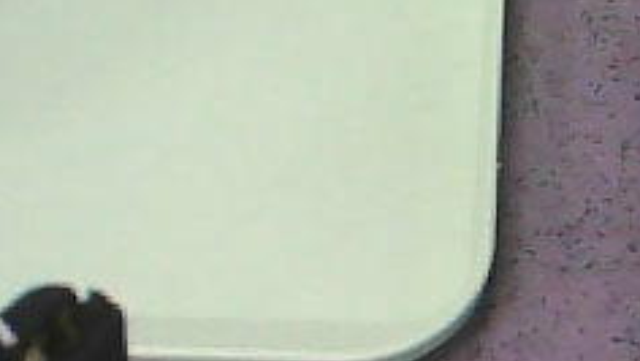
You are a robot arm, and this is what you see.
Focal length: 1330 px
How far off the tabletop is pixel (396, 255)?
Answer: 0.0cm
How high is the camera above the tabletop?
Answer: 27.9cm
